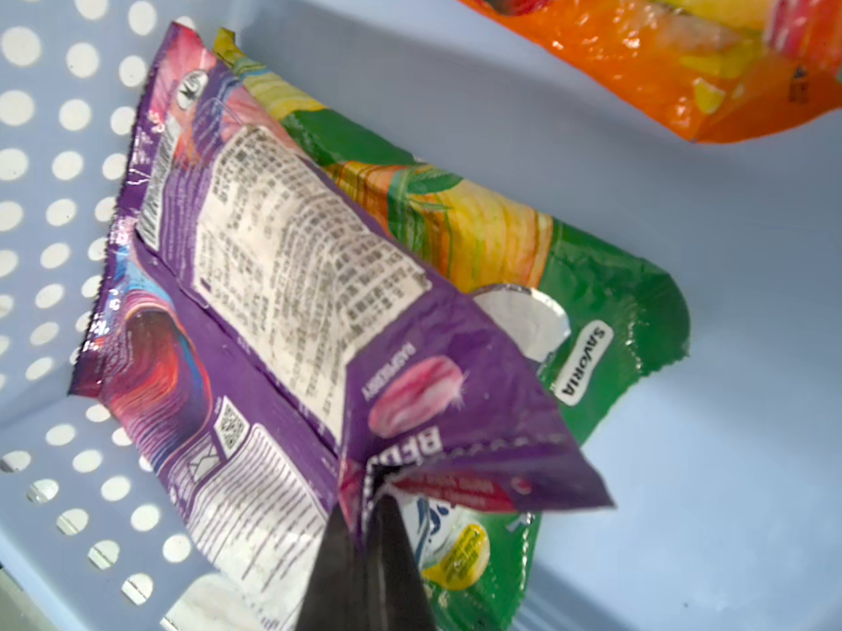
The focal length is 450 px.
Question: What's the left-right and up-down distance between where the gripper is pointing and the purple bag near (267, 296) in millimeters? Digits only. Count right and down as positive.
Answer: -24, -33

Question: Approach-axis distance from fingertips to the purple bag near (267, 296), please. Use millimeters. Digits only.
Answer: 32

